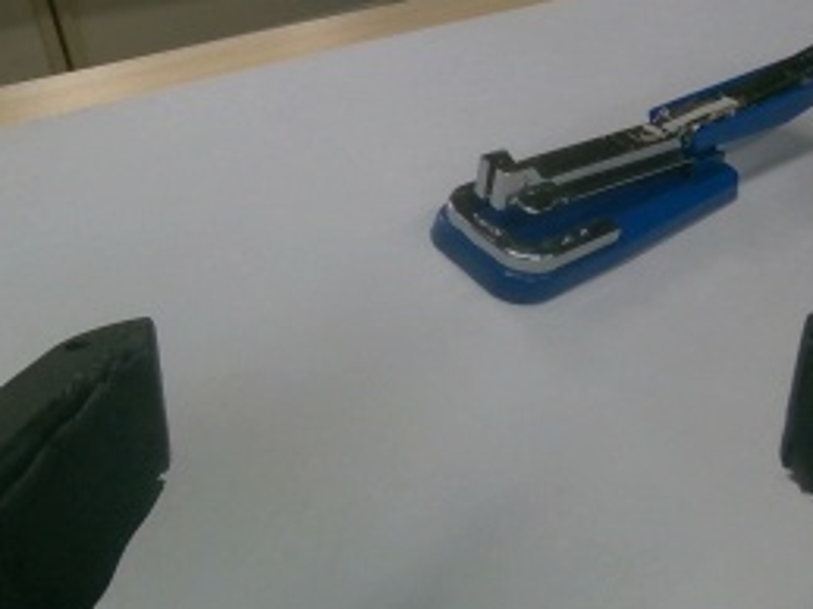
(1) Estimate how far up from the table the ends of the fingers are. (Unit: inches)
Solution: 3.0
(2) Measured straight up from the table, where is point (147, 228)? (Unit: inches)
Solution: 0.0
